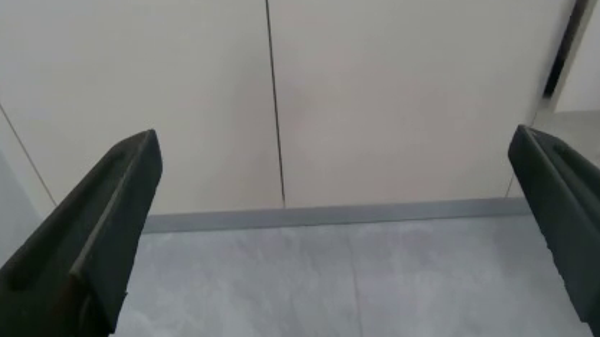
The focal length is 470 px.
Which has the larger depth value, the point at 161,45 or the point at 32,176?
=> the point at 32,176
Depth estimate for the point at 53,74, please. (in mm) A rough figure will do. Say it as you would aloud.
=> six hundred thirty-four millimetres
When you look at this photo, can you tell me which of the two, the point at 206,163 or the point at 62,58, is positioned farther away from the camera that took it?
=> the point at 206,163
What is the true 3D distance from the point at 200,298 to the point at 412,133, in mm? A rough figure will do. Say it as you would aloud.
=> four hundred sixty-seven millimetres
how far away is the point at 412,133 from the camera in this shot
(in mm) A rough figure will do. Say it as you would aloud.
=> seven hundred thirty-seven millimetres
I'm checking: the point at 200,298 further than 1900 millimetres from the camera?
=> no
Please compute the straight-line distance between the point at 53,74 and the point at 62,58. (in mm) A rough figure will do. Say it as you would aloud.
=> thirty-two millimetres
